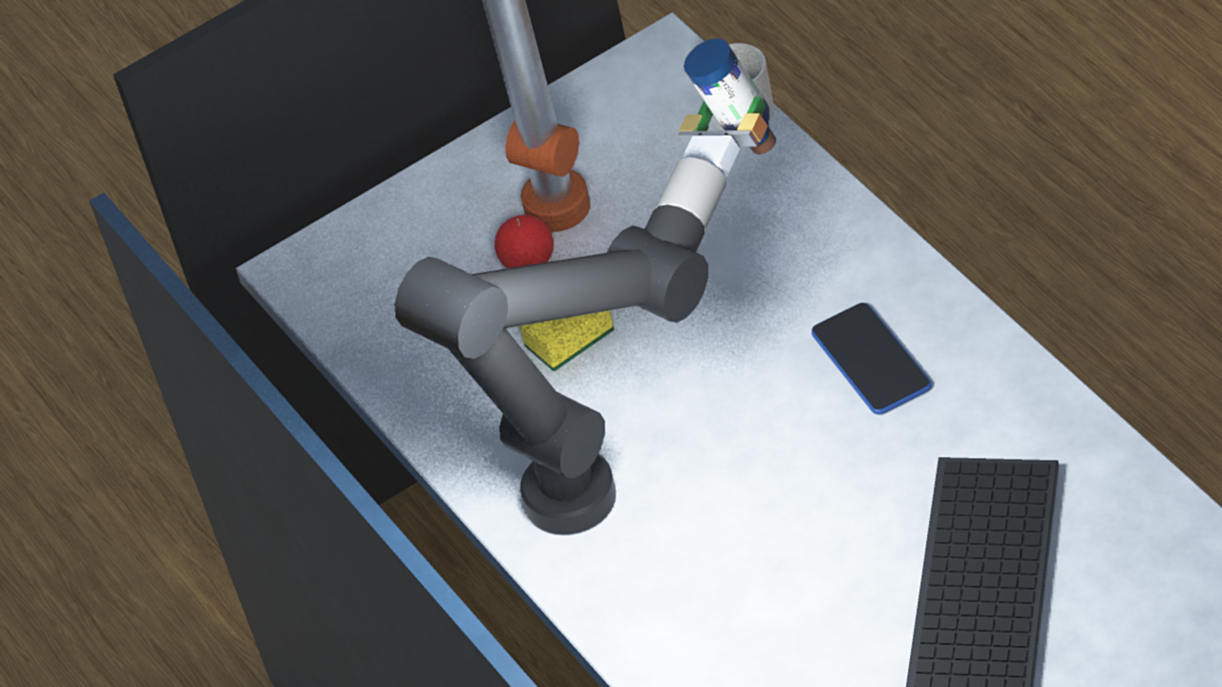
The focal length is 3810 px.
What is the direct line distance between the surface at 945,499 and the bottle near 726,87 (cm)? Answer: 50 centimetres
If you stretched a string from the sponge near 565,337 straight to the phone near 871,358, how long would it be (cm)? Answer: 35 centimetres
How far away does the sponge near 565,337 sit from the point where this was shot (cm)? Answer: 429 centimetres
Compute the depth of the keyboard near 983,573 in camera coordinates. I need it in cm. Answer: 400 centimetres
